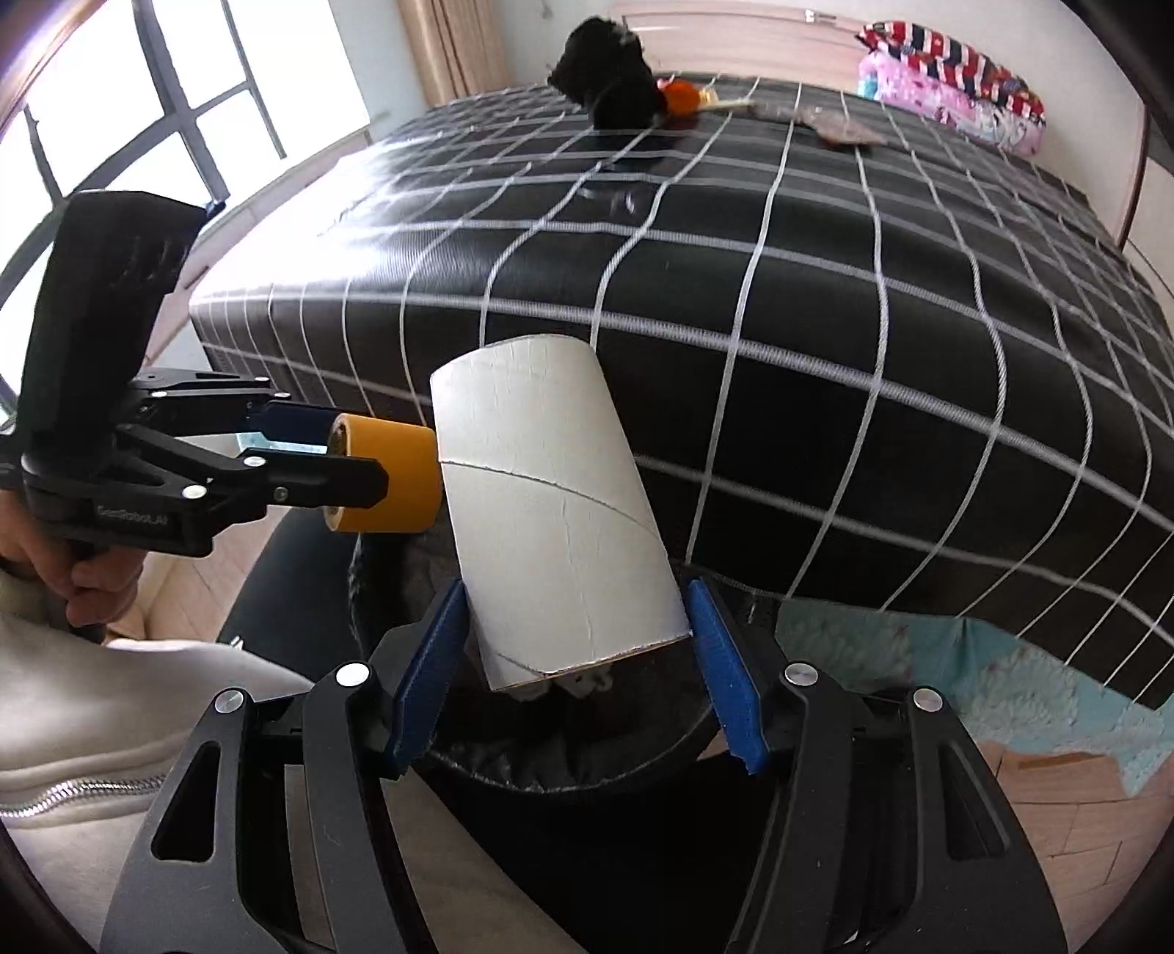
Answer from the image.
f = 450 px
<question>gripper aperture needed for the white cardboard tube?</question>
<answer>5.3cm.</answer>
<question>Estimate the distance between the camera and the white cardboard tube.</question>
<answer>10.6cm.</answer>
